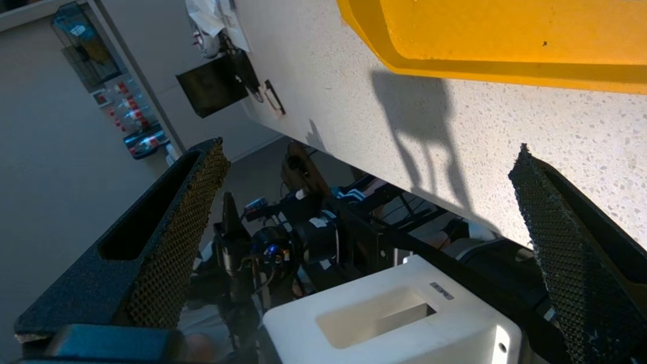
Looking at this photo, what's the depth of the white slotted housing located at (390, 318)? In inches, please. Reply in plain English. Answer: The white slotted housing located at (390, 318) appears at a camera distance of 19.0 inches.
Of the spot at (605, 31) and the spot at (13, 234), which sits deeper in the scene? Reply in plain English. Answer: Of the spot at (605, 31) and the spot at (13, 234), the camera is farther from the spot at (13, 234).
what is distance of the spot at (109, 59) to the camera
In inches, please. Reply in plain English. Answer: The depth of the spot at (109, 59) is 78.1 inches.
how far away is the spot at (13, 234) from the spot at (440, 163)
In inches, please. Reply in plain English. Answer: The actual distance between the spot at (440, 163) and the spot at (13, 234) is close to 97.6 inches.
Need depth of the spot at (440, 163) from the camera. In inches, please. Reply in plain English. Answer: The spot at (440, 163) appears at a camera distance of 16.5 inches.
